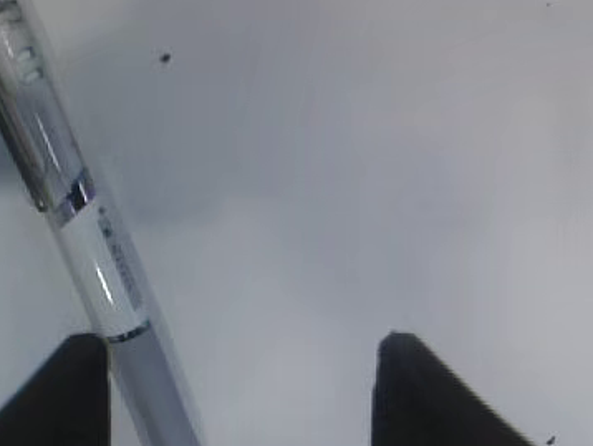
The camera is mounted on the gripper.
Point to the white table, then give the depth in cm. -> [494, 138], 25 cm
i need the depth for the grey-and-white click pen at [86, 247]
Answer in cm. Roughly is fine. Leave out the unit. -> 19
